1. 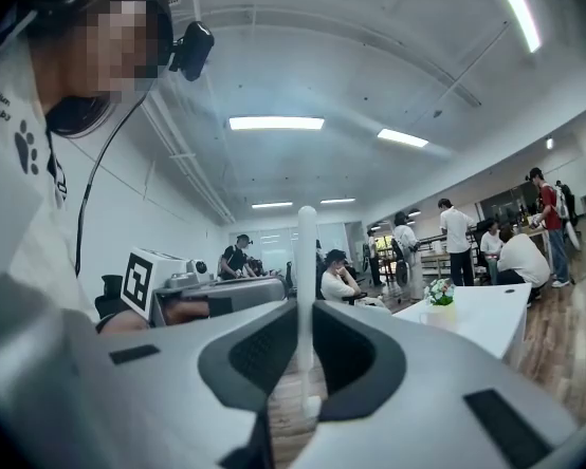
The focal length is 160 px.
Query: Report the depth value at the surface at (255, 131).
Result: 2.80 meters.
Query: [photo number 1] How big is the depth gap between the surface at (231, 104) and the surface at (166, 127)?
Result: 0.59 meters.
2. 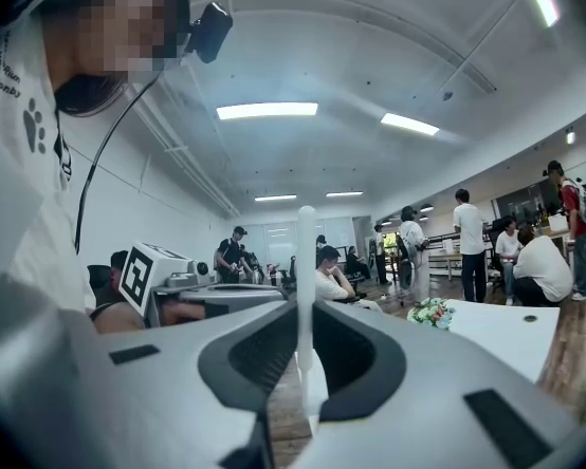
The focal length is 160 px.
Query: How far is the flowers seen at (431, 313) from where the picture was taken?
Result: 0.38 meters.
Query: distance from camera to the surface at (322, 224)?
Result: 5.57 meters.
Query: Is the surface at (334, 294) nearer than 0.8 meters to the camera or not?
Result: No.
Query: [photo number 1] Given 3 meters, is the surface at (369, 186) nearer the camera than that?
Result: No.
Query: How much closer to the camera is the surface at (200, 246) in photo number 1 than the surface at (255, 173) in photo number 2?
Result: 1.09 meters.
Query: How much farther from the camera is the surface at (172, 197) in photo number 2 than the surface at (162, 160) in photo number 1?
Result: 0.46 meters.
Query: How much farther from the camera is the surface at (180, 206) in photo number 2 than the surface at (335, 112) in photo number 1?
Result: 0.40 meters.
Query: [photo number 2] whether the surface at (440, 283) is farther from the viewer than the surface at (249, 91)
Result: Yes.
